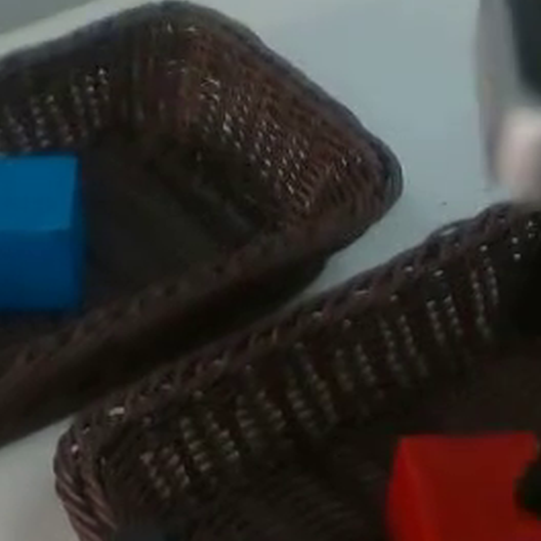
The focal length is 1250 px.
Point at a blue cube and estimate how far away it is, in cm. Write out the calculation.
Location: (19, 216)
Endpoints: (21, 156), (21, 310)
Apparent size = 310 - 156 = 154 px
Real size ~ 7.0 cm
Distance = focal length * real size / apparent size = 1250 * 7.0 / 154 = 56.8 cm
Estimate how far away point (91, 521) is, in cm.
43.7
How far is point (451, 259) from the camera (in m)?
0.520
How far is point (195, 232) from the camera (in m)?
0.608
